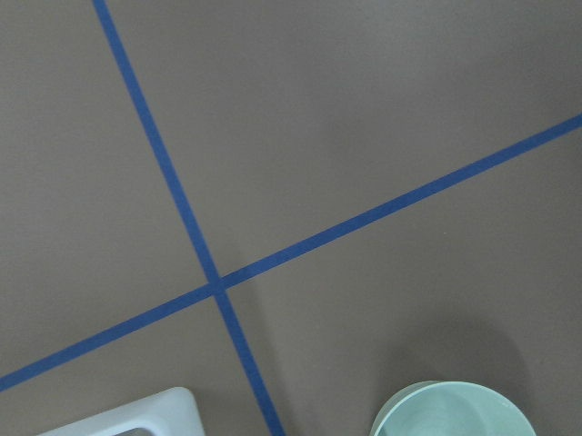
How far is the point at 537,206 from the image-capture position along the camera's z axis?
1.112ft

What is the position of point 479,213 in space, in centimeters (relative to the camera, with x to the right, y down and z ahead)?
(15.0, -0.6, 33.8)

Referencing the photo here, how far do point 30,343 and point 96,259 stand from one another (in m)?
0.080

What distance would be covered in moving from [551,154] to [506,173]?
0.134ft

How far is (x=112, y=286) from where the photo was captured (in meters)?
0.326

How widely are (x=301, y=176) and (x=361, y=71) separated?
10.3 cm

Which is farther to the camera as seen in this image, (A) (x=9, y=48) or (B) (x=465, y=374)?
(A) (x=9, y=48)

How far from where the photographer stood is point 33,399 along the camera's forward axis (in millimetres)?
315

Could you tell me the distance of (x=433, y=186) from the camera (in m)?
0.340

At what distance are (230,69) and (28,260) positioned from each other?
22.0 cm

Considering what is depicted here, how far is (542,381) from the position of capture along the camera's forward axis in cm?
32.2

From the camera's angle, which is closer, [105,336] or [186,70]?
[105,336]

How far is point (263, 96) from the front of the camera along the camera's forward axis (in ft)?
1.137

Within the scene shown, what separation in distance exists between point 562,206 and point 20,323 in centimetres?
43.5

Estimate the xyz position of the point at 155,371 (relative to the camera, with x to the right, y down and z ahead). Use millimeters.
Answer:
(-102, 114, 319)

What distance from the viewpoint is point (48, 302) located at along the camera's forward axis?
324 millimetres

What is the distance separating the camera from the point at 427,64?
0.352m

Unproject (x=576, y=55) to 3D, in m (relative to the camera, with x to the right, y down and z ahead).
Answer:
(0.241, -0.140, 0.355)

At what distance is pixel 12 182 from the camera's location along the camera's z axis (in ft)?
1.100
